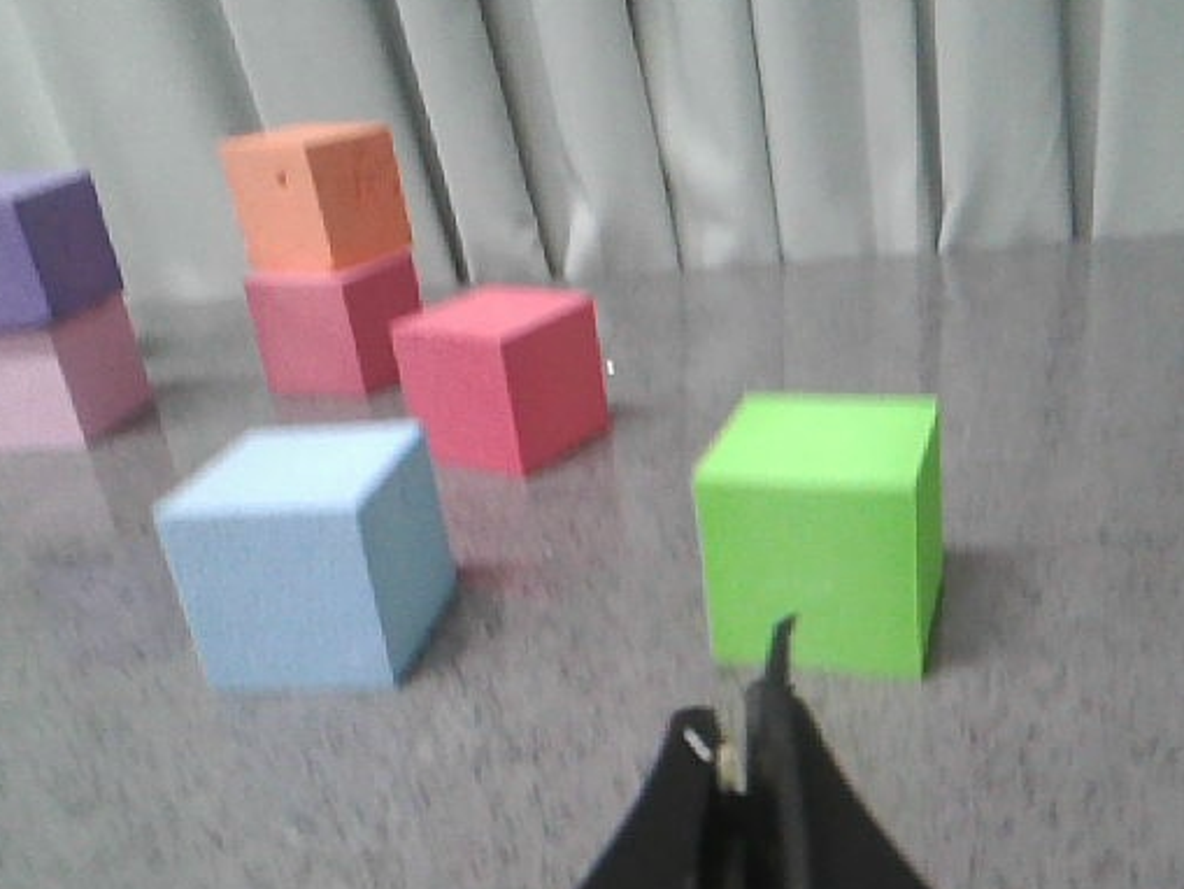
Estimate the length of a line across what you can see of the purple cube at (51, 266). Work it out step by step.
Real span ≈ 6.4 cm
Opposite edges: (49, 173), (53, 318)
Apparent span = √((53 − 49)² + (318 − 173)²) = 145 px
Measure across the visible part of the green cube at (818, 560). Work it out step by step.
Real span ≈ 8.4 cm
Opposite edges: (818, 396), (818, 666)
Apparent span = 666 − 396 = 270 px
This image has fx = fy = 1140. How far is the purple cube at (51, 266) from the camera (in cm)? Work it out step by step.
Depth = focal length × real span / apparent span = 1140 × 6.4 / 145 = 50.3 cm
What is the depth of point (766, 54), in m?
0.712
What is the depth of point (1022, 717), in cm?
30.2
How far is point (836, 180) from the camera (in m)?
0.747
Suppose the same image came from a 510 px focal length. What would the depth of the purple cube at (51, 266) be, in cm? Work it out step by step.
Depth = focal length × real span / apparent span = 510 × 6.4 / 145 = 22.5 cm
